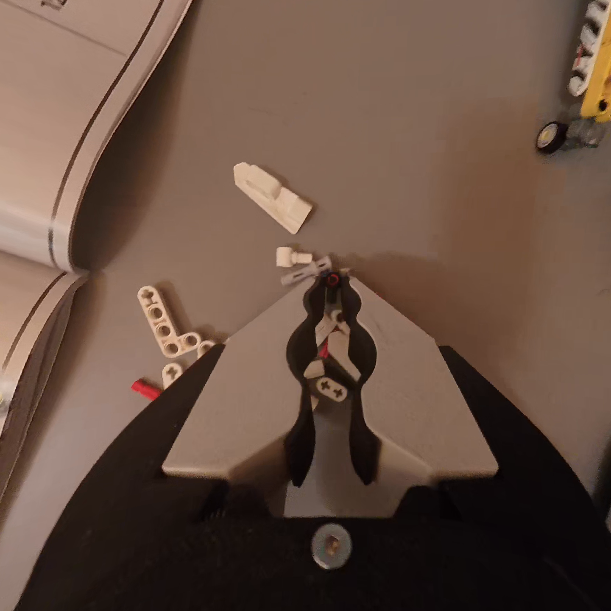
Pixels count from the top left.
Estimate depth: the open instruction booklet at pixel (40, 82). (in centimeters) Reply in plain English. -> The distance between the lens and the open instruction booklet at pixel (40, 82) is 12.8 cm.
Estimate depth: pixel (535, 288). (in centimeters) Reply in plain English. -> The distance between the lens and pixel (535, 288) is 17.8 cm.
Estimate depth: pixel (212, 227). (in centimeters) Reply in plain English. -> The distance between the lens and pixel (212, 227) is 15.8 cm.
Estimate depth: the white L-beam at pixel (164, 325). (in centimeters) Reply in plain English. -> The distance between the lens and the white L-beam at pixel (164, 325) is 14.8 cm.
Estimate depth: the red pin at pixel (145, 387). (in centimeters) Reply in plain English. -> The distance between the lens and the red pin at pixel (145, 387) is 15.1 cm.
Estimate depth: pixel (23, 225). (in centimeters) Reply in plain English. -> The distance between the lens and pixel (23, 225) is 12.7 cm.
